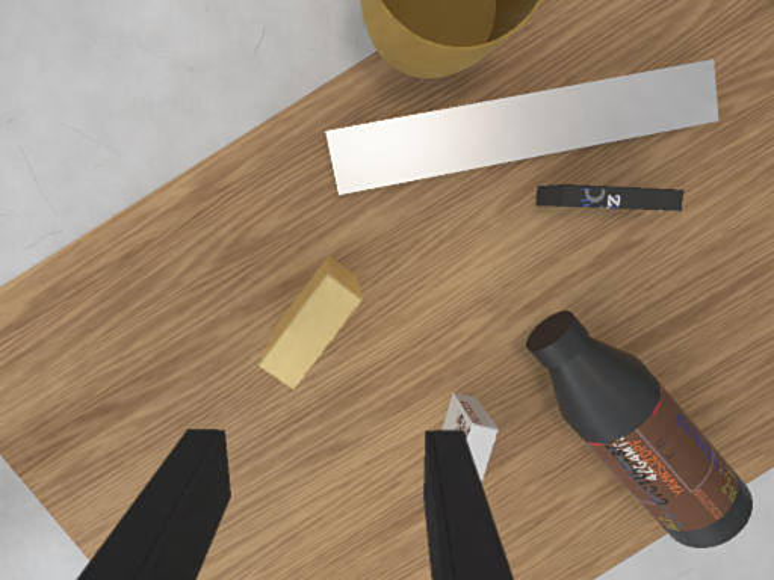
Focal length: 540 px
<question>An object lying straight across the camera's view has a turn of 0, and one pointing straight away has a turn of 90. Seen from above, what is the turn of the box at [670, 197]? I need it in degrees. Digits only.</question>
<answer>2</answer>
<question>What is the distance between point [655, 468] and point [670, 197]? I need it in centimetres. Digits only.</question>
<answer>13.8</answer>
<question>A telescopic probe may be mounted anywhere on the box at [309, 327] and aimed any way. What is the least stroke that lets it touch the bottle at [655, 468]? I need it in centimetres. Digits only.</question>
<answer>9.7</answer>
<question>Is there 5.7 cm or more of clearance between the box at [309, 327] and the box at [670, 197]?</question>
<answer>yes</answer>
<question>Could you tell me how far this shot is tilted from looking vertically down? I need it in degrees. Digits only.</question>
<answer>11</answer>
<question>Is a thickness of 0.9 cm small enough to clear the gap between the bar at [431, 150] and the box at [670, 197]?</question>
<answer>yes</answer>
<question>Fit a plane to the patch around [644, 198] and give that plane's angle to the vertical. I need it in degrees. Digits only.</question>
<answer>90</answer>
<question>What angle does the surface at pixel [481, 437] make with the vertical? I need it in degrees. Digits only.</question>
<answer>90</answer>
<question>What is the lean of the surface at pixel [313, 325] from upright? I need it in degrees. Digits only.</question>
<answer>90</answer>
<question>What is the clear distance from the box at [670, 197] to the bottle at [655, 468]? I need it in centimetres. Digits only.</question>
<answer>5.4</answer>
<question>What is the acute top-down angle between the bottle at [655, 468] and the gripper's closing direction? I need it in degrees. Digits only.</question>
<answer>47</answer>
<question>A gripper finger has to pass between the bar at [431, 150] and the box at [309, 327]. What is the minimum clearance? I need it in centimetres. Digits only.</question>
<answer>3.2</answer>
